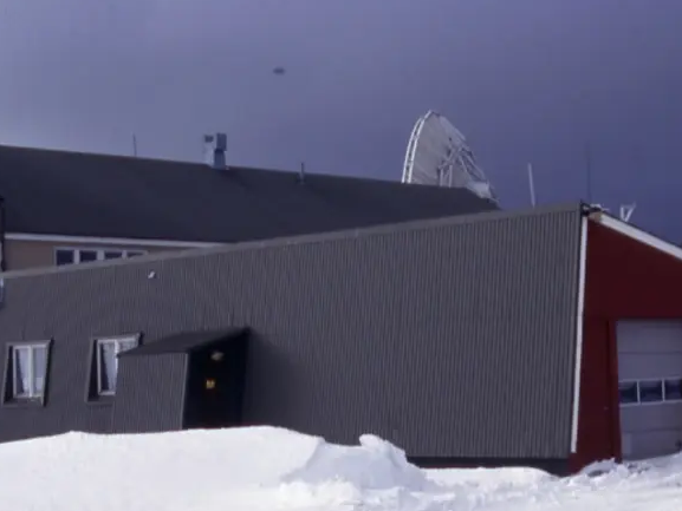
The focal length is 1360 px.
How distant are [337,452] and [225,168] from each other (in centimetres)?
2596

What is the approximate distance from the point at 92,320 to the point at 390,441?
9322mm

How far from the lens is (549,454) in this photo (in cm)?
2064

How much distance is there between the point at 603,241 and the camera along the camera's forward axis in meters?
21.7

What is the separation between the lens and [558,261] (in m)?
21.2

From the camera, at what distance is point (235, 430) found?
842 inches

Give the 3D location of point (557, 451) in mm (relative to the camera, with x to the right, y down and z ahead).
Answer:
(3309, 3013, 20581)

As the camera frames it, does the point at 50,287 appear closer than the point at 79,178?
Yes

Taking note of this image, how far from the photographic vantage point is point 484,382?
2172 centimetres

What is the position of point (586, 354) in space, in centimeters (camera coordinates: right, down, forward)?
(390, 158, 2133)

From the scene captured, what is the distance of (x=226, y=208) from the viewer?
40634mm

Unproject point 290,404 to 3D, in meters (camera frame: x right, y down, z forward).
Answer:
(-0.91, 2.71, 24.87)

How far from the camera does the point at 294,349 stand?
24949mm

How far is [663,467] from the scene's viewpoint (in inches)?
849

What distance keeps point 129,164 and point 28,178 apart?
13.8ft

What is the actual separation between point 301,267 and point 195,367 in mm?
2677

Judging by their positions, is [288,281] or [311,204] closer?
[288,281]

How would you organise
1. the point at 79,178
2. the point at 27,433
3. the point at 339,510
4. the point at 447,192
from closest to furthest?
the point at 339,510 < the point at 27,433 < the point at 79,178 < the point at 447,192

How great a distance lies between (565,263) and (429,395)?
3267 mm

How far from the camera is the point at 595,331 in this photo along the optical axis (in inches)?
850

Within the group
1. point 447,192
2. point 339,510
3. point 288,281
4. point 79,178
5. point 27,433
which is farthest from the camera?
point 447,192

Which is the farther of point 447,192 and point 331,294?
point 447,192

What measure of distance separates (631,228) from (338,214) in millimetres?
21767
